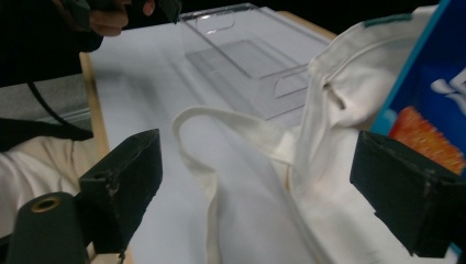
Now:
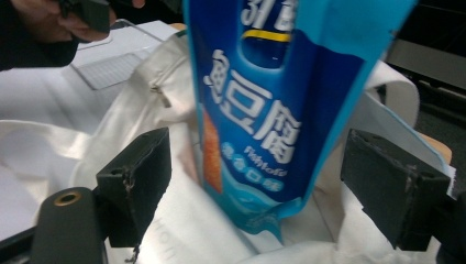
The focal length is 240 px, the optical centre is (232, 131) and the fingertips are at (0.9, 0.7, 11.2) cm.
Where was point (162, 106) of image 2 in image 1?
[335, 106]
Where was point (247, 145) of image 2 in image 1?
out of view
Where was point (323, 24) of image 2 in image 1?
out of view
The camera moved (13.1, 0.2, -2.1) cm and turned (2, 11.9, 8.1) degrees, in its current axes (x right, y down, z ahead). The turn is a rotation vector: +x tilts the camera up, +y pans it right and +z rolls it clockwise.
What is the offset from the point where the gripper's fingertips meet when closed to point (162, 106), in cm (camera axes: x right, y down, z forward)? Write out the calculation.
In image 1: (335, 106)
Lens distortion: small
Corrected for the turn = (335, 106) rotated by (-2, -11.9, -8.1) degrees = (276, 106)
Shift in x = 276 - 162 = 114 px
Pixels from centre = 276 - 232 = 44 px
Depth = (focal length * move right - pixels from centre * move ahead) / shift = (240 * 13.1 - 44 * (-2.1)) / 114 = (3144 - (-92.4)) / 114 = 3236.4 / 114 = 28.4 cm
Right of the camera = (x - centre x) * depth / focal length = (162 - 232) * 28.4 / 240 = -8.3 cm
Down from the camera = (y - centre y) * depth / focal length = (106 - 131) * 28.4 / 240 = -3.0 cm
Offset = (right, down, depth) - fingertips = (-8.3, -3.0, 28.4) - (0.9, 0.7, 11.2) = (-9.2, -3.7, 17.2) cm
Is that point where the fingertips would close? no
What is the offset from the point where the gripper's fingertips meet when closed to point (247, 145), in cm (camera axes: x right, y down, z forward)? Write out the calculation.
In image 1: out of view, so can't triangulate
Depth by eye ~ 17.7 cm
Right of the camera = (x - centre x) * depth / focal length = (247 - 232) * 17.7 / 240 = 1.1 cm
Down from the camera = (y - centre y) * depth / focal length = (145 - 131) * 17.7 / 240 = 1.0 cm
Offset = (right, down, depth) - fingertips = (1.1, 1.0, 17.7) - (0.9, 0.7, 11.2) = (0.2, 0.3, 6.5) cm
Is that point where the fingertips would close? no
